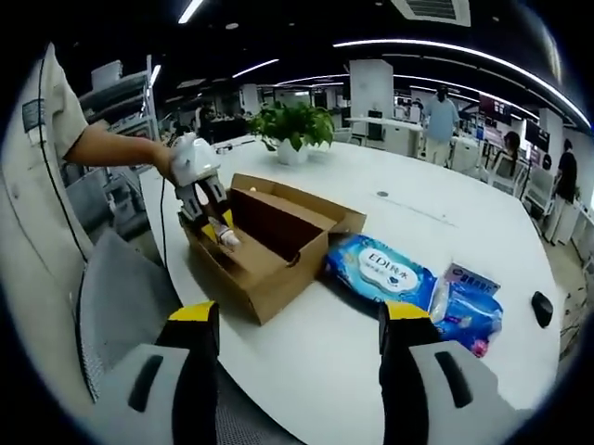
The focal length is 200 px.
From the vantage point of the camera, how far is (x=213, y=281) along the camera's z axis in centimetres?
33.3

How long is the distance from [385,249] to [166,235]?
21.71 inches

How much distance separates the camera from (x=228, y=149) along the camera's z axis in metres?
1.31

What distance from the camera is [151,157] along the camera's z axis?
27.3cm

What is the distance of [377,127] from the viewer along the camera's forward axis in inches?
156.20

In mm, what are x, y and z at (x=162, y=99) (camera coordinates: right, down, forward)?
(-4138, -3652, 4063)

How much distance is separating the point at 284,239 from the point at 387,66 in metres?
6.20

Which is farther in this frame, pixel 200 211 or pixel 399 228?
pixel 399 228

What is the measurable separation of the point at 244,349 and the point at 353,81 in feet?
20.68

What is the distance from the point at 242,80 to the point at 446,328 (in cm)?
700.5

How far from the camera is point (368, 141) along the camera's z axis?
163.50 inches

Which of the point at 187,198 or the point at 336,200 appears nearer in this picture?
the point at 187,198

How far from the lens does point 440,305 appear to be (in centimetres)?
21.1

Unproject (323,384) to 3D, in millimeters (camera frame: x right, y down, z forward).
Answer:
(32, 208, 178)

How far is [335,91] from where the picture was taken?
5.11m

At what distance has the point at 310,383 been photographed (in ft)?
0.59

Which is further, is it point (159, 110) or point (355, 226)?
point (159, 110)

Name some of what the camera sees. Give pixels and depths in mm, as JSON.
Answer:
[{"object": "white table", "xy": [353, 362], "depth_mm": 201}]
